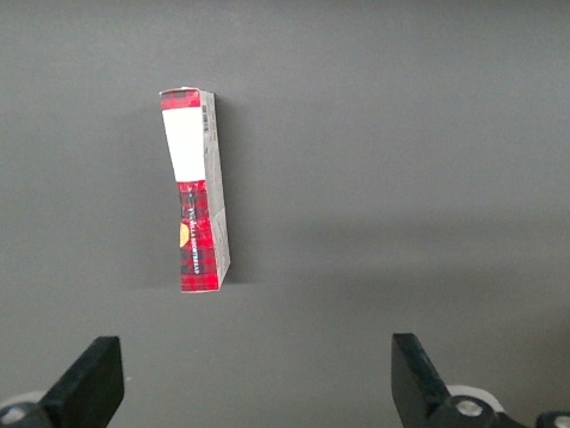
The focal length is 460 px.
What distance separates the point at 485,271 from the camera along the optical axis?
56.6 cm

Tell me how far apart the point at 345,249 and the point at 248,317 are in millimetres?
147

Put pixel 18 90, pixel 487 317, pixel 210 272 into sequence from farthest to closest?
pixel 487 317
pixel 18 90
pixel 210 272

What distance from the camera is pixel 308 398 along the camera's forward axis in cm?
61.1

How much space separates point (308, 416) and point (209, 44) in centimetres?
48.2

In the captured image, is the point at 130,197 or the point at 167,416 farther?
the point at 167,416

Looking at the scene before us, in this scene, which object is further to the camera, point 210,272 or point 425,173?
point 425,173

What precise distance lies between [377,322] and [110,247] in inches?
13.47

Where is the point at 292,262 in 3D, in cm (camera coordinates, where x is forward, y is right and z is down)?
(56.6, 0.9, 5.9)

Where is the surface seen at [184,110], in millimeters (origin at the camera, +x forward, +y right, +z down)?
(441, -97, -100)

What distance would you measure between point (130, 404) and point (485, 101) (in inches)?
22.82

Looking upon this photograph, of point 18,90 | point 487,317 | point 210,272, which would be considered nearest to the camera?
point 210,272

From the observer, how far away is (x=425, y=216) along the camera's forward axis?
0.55 m

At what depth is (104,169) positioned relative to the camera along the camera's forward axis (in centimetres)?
54.1

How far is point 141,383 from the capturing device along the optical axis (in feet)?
1.99

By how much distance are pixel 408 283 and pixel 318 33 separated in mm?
314

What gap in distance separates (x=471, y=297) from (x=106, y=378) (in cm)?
52.8

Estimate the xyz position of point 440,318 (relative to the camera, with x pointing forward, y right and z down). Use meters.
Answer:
(0.583, 0.195, 0.131)

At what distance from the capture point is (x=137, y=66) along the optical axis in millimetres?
513

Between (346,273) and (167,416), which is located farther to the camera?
(167,416)

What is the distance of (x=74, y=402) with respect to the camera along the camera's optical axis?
0.367ft

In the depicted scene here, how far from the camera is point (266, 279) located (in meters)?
0.57

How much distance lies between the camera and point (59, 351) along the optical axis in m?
0.60
